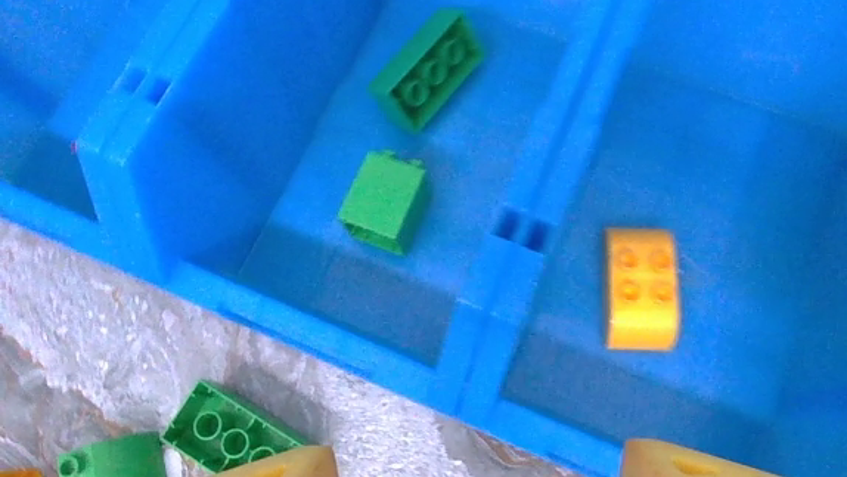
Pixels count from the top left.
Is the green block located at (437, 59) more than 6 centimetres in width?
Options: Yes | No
No
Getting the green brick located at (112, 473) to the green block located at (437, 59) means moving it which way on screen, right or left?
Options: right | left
right
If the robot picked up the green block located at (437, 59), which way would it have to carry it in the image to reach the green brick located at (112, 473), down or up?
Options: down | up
down
